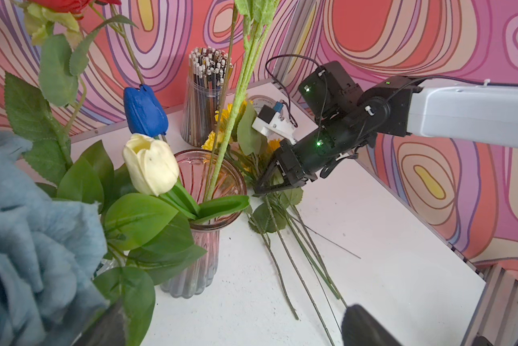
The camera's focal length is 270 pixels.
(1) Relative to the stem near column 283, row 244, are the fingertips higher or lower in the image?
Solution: Lower
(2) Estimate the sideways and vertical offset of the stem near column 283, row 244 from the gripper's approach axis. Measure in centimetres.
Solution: Right: 9.6 cm; down: 26.6 cm
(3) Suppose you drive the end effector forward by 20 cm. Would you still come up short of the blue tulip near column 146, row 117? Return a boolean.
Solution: False
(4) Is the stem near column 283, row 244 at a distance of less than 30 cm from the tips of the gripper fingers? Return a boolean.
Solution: False
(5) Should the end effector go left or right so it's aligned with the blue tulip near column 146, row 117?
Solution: Left
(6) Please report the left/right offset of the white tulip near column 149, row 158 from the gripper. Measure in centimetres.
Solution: Left: 5.3 cm
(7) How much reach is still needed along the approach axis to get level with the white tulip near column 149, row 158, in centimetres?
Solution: 9.4 cm
